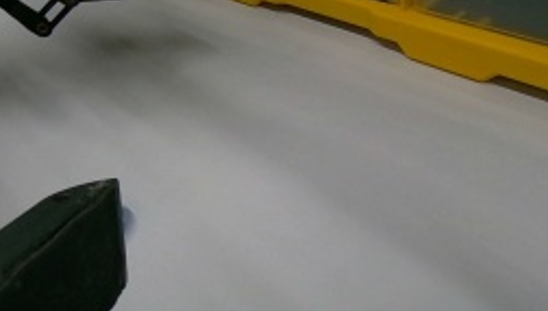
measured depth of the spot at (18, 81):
339 mm.
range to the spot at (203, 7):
384 mm.
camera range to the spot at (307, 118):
256 mm.
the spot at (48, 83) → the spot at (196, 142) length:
140 mm.
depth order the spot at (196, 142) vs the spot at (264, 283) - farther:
The spot at (196, 142).
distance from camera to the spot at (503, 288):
164 mm.
